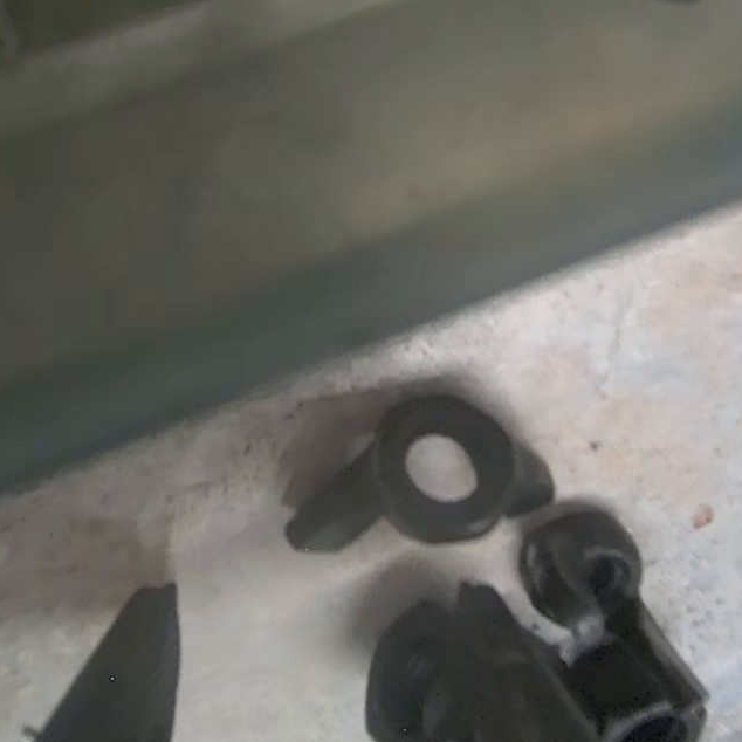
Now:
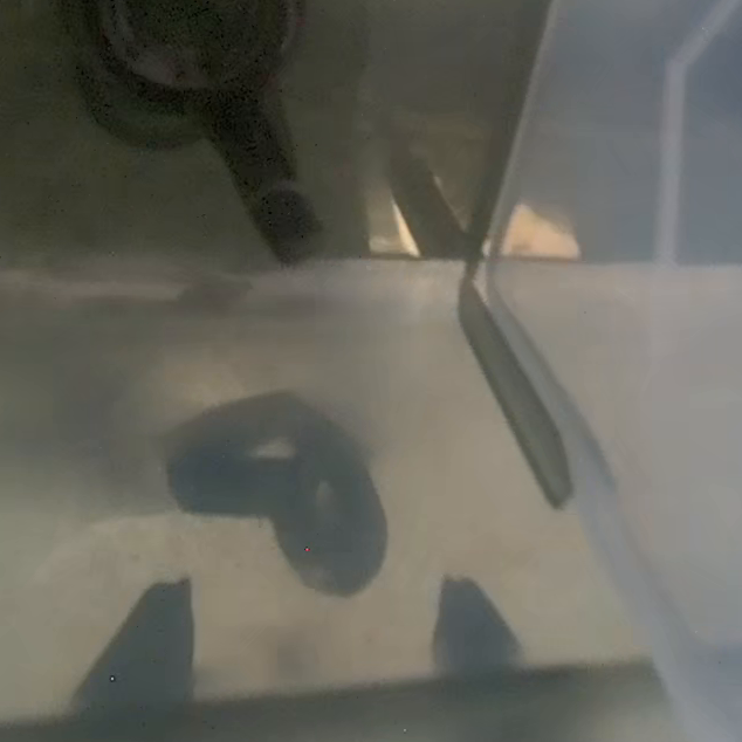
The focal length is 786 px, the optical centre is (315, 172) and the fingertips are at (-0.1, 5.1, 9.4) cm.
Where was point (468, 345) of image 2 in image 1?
out of view
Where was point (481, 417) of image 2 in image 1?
[595, 16]
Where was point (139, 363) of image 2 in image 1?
[198, 152]
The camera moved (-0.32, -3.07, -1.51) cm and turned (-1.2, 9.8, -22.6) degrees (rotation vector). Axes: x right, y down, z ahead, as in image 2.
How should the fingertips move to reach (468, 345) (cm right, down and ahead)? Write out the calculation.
In image 1: out of view, so can't triangulate
Depth by eye: about 9.0 cm
Right of the camera = (x - centre x) * depth / focal length = (468 - 315) * 9.0 / 786 = 1.8 cm
Down from the camera = (y - centre y) * depth / focal length = (345 - 172) * 9.0 / 786 = 2.0 cm
From the fingertips = (right, down, depth) - fingertips = (1.8, 2.0, 9.0) - (-0.1, 5.1, 9.4) = (1.9, -3.1, -0.4) cm
Between the fingers? no
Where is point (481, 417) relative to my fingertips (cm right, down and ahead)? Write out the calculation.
In image 1: (595, 16)
Lens distortion: small
With the camera's turn undone = (595, 16) rotated by (1.2, -9.8, 22.6) degrees = (494, 96)
Disparity in y = 96 - 417 = -321 px
Pixels from centre = 96 - 172 = -76 px
Depth = (focal length * move down - pixels from centre * move ahead) / disparity = (786 * (-3.07) - (-76) * (-1.51)) / (-321) = (-2413.02 - 114.76) / (-321) = -2527.78 / (-321) = 7.9 cm
Right of the camera: about 1.7 cm
Down from the camera: about 2.3 cm
From the fingertips = (right, down, depth) - fingertips = (1.7, 2.3, 7.9) - (-0.1, 5.1, 9.4) = (1.8, -2.8, -1.5) cm
Between the fingers? no
